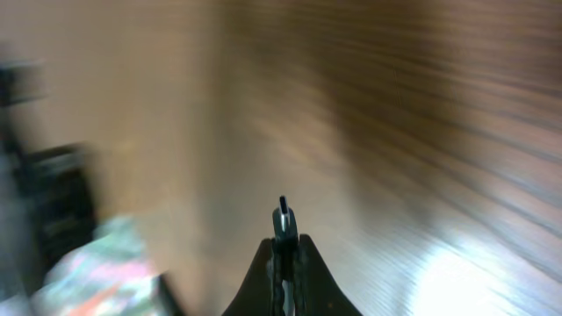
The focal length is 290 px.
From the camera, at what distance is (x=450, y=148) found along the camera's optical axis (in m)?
0.15

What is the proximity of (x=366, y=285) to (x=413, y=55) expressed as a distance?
0.511 ft

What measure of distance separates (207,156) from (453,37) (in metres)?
0.30

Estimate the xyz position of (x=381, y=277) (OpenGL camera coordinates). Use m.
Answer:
(0.070, -0.082, -0.192)

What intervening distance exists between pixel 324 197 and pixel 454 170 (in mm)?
97

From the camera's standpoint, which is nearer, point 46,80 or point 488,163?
point 488,163

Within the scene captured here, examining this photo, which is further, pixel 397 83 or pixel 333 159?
pixel 333 159

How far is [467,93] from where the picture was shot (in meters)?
0.14

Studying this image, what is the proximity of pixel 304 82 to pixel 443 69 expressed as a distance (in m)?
0.10

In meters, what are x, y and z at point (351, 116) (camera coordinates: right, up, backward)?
(0.051, 0.028, -0.199)

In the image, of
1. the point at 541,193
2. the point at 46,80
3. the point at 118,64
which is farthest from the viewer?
the point at 118,64

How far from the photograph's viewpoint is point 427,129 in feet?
0.53

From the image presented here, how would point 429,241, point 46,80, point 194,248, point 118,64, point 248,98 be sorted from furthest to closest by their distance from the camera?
point 118,64 > point 46,80 > point 194,248 > point 248,98 > point 429,241

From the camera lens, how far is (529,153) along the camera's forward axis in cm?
12.7

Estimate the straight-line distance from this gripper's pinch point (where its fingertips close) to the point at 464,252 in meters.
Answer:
0.12

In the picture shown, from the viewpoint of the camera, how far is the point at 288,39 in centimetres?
24.0

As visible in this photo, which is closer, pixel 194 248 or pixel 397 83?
pixel 397 83

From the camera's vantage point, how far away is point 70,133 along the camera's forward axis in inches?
27.92

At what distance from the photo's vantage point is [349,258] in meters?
0.21

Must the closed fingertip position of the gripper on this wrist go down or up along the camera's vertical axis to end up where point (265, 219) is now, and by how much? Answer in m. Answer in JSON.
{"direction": "down", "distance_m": 0.028}

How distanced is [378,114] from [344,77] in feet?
0.12

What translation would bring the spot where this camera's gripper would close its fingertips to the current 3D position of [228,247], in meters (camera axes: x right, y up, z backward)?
(-0.062, -0.078, -0.260)

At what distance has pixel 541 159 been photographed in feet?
0.41

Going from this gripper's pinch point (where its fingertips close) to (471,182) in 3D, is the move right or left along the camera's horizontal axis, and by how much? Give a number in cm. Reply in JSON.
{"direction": "right", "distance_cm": 10.0}

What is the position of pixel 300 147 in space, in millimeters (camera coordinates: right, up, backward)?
(19, 8, -241)

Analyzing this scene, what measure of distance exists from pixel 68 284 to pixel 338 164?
39.55 inches

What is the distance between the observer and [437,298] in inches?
6.47
